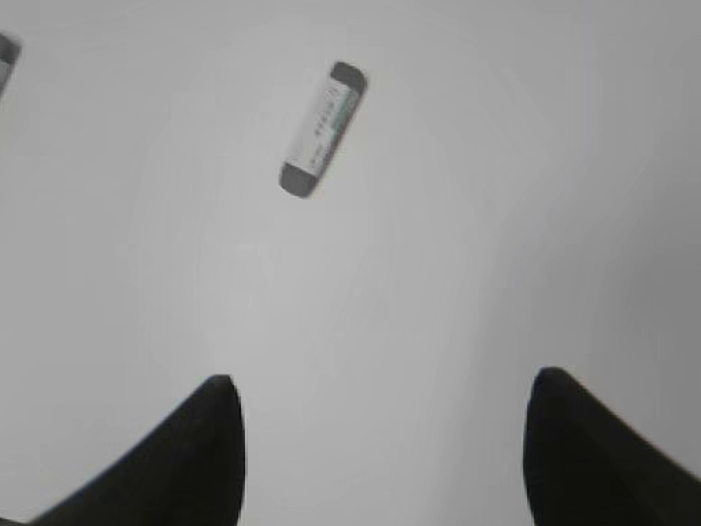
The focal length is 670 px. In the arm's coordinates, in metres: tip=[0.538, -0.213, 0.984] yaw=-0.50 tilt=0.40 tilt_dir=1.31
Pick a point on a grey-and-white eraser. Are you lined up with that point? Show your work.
Grey-and-white eraser: at (325, 125)
Where the gripper would land: (421, 322)
Gap right in the picture ≈ -0.045 m
Gap up in the picture ≈ 0.092 m
Picture right, in the arm's axes = (cos(yaw), sin(yaw)) = (cos(-0.50), sin(-0.50)) = (0.878, -0.479)
Picture up, in the arm's axes = (-sin(yaw), cos(yaw)) = (0.479, 0.878)
Move = gap right · picture right + gap up · picture up = -0.045 · (0.878, -0.479) + 0.092 · (0.479, 0.878) = (0.005, 0.102) m
Target = tip + move = (0.538, -0.213) + (0.005, 0.102) = (0.543, -0.111) m
Length of the move = √(0.005² + 0.102²) = 0.102 m
Lined up (within 0.02 m)? 0.102 ≥ 0.02, so no
